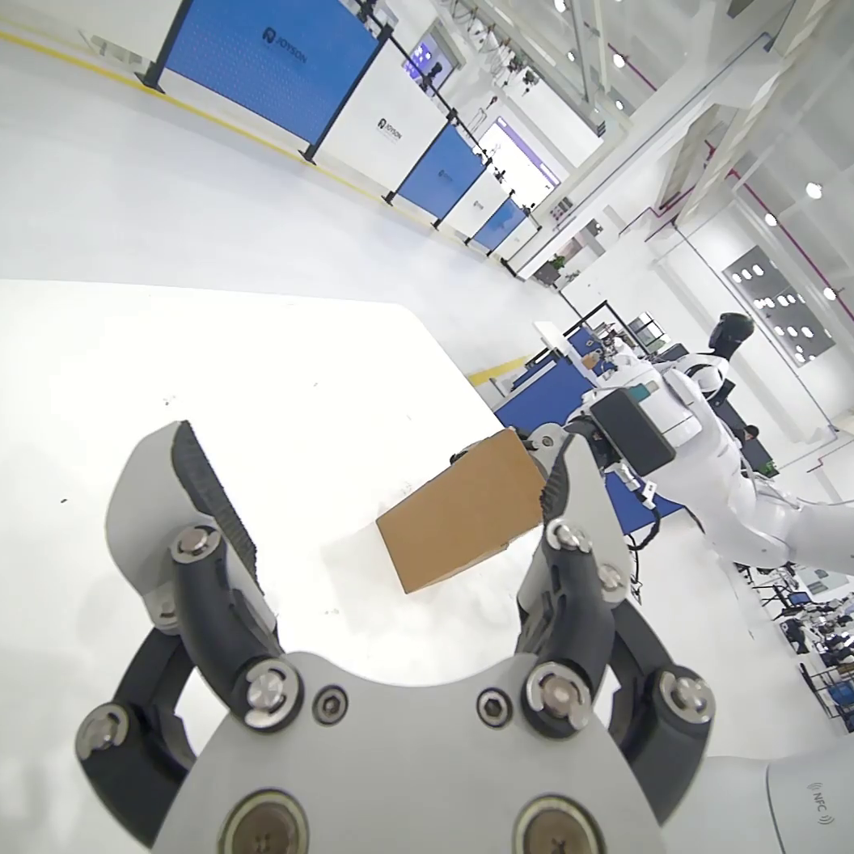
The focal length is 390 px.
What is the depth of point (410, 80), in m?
3.178
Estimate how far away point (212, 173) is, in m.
2.026
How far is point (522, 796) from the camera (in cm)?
5.0
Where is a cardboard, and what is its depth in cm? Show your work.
Pixel: (485, 499)
Edge pixels: (437, 476), (488, 557)
Size in the image = sqrt((488 - 437)^2 + (557 - 476)^2) = 96 px
Real size: about 8.3 cm
Depth = focal length * real size / size in the image = 390 * 8.3 / 96 = 33.7 cm
